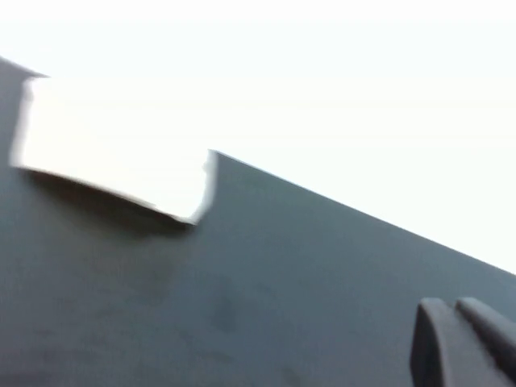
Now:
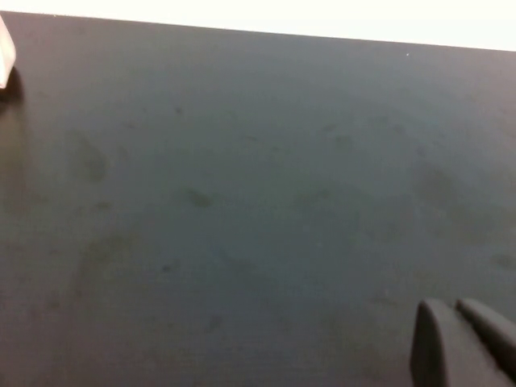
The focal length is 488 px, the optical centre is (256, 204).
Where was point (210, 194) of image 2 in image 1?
[295, 374]
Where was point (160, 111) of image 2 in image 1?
[277, 278]
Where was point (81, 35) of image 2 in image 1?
[235, 188]
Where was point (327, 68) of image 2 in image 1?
[429, 276]
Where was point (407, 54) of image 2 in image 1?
[508, 284]
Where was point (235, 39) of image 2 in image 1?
[355, 223]
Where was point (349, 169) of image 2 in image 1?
out of view
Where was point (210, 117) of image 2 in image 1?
[315, 296]
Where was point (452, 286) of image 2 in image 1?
out of view
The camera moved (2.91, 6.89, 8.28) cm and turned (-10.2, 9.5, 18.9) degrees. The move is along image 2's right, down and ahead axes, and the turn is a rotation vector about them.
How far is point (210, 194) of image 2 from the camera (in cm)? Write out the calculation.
Same point in image 1: (295, 374)
Lens distortion: small
With the camera's turn undone = (295, 374) rotated by (10.2, -9.5, -18.9) degrees = (252, 274)
Disparity in y = 274 - 194 = 80 px
Pixels from centre = 274 - 204 = 70 px
Depth = (focal length * move down - pixels from centre * move ahead) / disparity = (488 * 6.89 - 70 * 8.28) / 80 = (3362.32 - 579.6) / 80 = 2782.72 / 80 = 34.8 cm
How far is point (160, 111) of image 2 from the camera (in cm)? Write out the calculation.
Same point in image 1: (277, 278)
Lens distortion: small
With the camera's turn undone = (277, 278) rotated by (10.2, -9.5, -18.9) degrees = (206, 195)
Disparity in y = 195 - 111 = 84 px
Pixels from centre = 195 - 204 = -9 px
Depth = (focal length * move down - pixels from centre * move ahead) / disparity = (488 * 6.89 - (-9) * 8.28) / 84 = (3362.32 - (-74.52)) / 84 = 3436.84 / 84 = 40.9 cm
